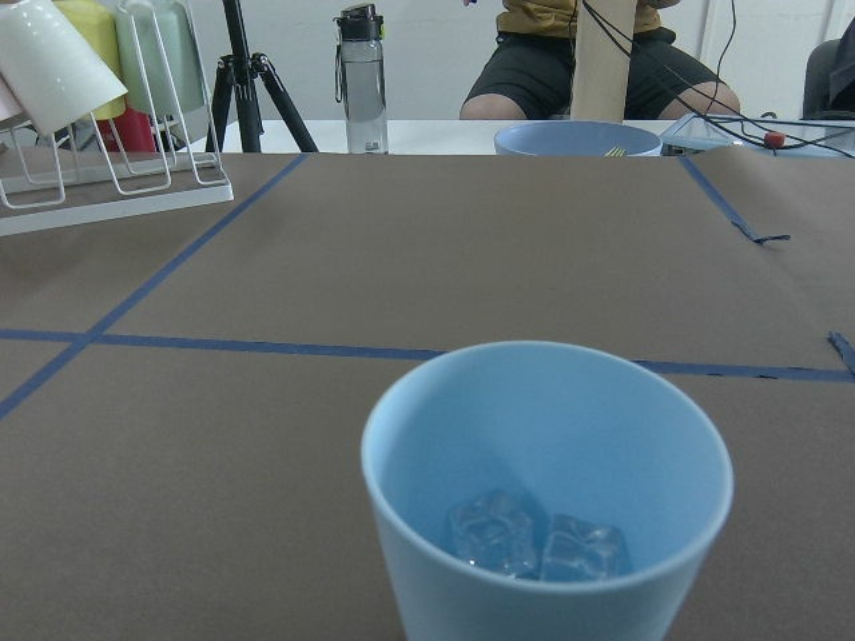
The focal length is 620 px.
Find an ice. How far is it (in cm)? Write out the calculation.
Position in the image: (490, 526)
Edge pixels: (453, 542), (531, 531)
Size in pixels = sqrt((531 - 453)**2 + (542 - 531)**2) = 79 px
Real size ~ 2.2 cm
Depth = focal length * real size / size in pixels = 620 * 2.2 / 79 = 17.3 cm
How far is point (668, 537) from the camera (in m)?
0.147
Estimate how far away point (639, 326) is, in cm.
34.3
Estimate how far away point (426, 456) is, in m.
0.157
